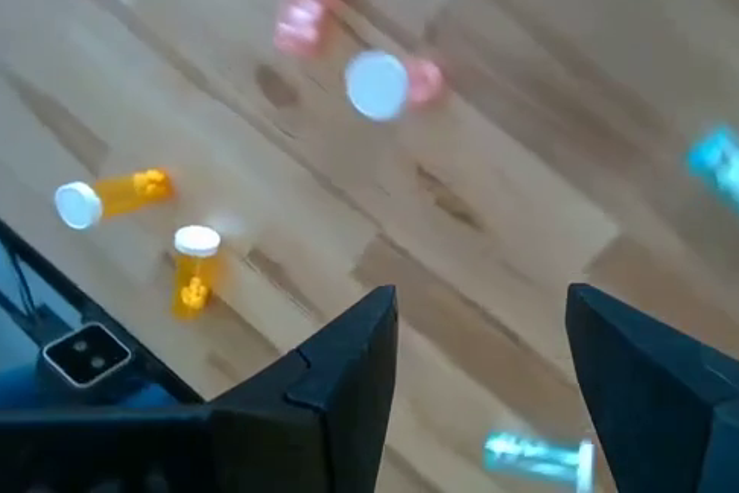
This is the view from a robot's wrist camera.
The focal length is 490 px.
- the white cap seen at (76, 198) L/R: left
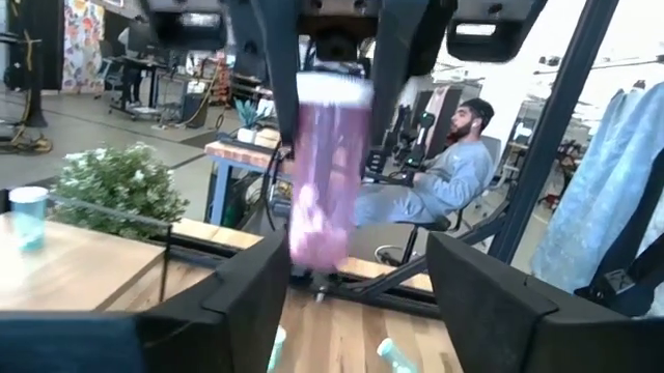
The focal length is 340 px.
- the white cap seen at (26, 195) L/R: left
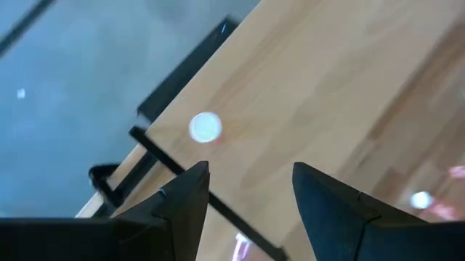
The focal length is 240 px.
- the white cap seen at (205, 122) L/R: left
